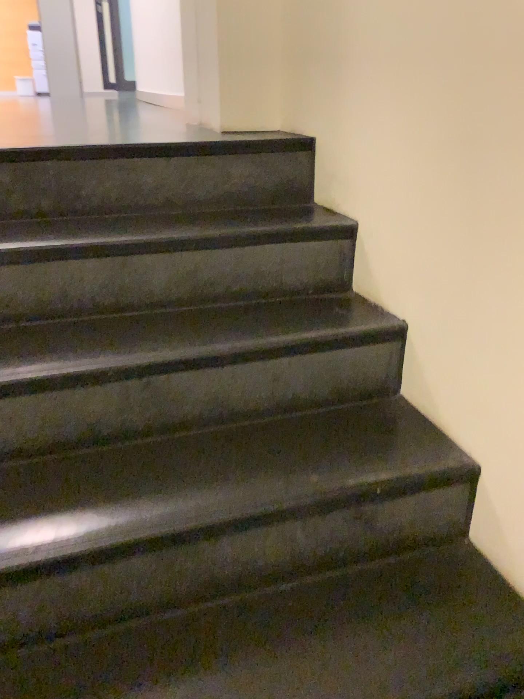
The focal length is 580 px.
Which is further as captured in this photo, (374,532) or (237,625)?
(374,532)

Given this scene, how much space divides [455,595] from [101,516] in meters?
0.61

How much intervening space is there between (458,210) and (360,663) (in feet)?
2.46

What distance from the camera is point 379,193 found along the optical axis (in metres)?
1.25

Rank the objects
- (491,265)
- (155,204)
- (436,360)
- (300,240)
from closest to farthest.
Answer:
(491,265)
(436,360)
(300,240)
(155,204)

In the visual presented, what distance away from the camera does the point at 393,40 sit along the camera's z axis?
3.67 feet

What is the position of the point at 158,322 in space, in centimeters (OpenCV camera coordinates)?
(-23, -4, 128)

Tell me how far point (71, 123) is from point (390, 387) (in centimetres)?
174

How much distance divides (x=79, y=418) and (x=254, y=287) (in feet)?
1.67

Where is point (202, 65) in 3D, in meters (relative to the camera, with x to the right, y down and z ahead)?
(-0.21, -0.97, 2.04)

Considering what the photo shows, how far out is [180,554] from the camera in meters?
0.93

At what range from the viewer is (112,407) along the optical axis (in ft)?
3.57

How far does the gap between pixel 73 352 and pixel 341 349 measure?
21.0 inches

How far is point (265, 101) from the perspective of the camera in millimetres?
1750

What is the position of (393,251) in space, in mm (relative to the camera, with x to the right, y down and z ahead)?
(280, -192, 1229)

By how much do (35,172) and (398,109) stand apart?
839 mm

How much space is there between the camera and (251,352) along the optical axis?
1.15 meters

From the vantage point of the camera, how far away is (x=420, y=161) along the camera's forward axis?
1093 millimetres

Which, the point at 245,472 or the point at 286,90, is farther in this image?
the point at 286,90

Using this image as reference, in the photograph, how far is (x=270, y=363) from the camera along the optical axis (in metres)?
1.16

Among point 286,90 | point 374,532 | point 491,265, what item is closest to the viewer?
point 491,265

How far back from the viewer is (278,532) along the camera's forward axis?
0.96 meters

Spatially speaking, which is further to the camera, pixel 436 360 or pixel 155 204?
pixel 155 204
